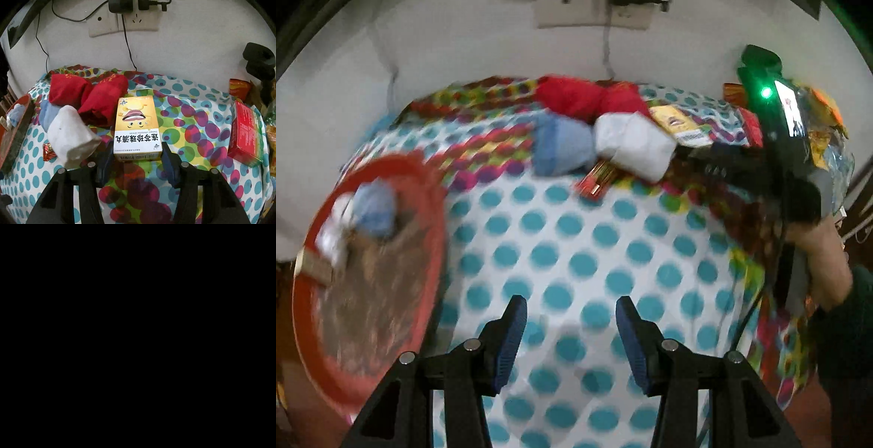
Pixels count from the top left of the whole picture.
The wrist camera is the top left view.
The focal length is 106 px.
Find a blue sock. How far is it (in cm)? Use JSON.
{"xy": [47, 115], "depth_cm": 12.9}
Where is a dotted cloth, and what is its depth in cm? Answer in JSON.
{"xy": [189, 121], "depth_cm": 15.1}
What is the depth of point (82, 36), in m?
0.19
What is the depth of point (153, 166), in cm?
11.7
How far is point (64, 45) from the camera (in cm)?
22.1
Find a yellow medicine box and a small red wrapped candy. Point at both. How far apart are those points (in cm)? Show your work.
Yellow medicine box: at (137, 128), depth: about 11.8 cm
Small red wrapped candy: at (49, 151), depth: about 11.4 cm
Difference in the image plane: about 14.0 cm
Depth difference = 11.8 - 11.4 = 0.4 cm
Total distance = sqrt(difference in the image plane^2 + depth difference^2) = sqrt(14.0^2 + 0.4^2) = 14.0 cm
